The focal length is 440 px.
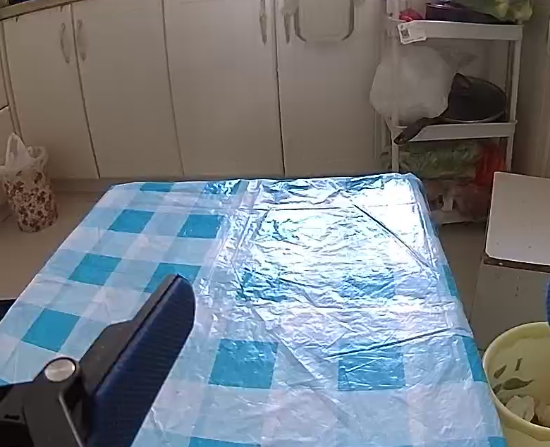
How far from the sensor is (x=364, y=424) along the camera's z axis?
305mm

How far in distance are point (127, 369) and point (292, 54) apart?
1285 millimetres

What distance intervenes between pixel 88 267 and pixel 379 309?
355 mm

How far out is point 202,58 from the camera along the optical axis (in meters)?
1.308

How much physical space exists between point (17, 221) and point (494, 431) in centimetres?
164.1

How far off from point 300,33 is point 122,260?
0.862 m

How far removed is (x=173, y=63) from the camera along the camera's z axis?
1.328 metres

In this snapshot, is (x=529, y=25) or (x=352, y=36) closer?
(x=529, y=25)

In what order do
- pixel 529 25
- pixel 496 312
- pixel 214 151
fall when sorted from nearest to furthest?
pixel 496 312
pixel 529 25
pixel 214 151

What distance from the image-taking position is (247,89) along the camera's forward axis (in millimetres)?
1340

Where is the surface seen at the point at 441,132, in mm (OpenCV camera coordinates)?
(435, -237, 1061)

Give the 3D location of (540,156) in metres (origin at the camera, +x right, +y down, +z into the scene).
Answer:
(0.714, -0.169, 1.008)

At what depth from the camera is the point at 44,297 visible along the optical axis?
0.466 meters

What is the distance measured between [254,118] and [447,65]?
63.8 centimetres

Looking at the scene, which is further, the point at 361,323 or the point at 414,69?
the point at 414,69

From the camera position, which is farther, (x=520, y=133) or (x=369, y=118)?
(x=369, y=118)

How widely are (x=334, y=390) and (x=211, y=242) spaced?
0.879 feet

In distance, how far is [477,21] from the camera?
902 millimetres

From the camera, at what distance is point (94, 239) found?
1.877ft

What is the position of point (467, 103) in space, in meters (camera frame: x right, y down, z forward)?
(0.526, -0.328, 1.081)

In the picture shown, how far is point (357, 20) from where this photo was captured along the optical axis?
3.779 ft

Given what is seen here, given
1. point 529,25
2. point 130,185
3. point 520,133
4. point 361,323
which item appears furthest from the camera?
point 520,133

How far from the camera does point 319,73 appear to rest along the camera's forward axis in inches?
49.69
